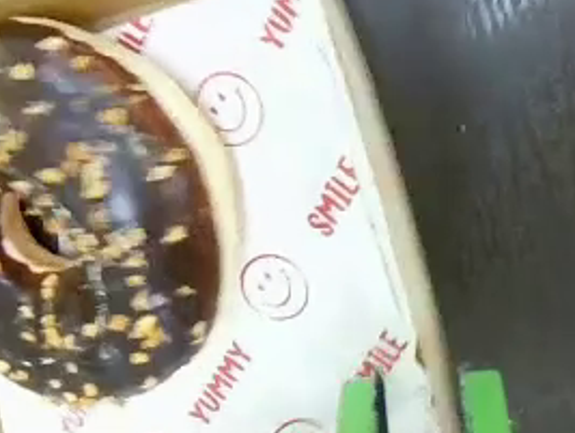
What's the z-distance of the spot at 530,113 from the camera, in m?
0.363 metres

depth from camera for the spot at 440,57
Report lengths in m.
0.360 metres

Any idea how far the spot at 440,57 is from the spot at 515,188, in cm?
7.7 centimetres

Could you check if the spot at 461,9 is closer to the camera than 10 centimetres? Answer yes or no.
no

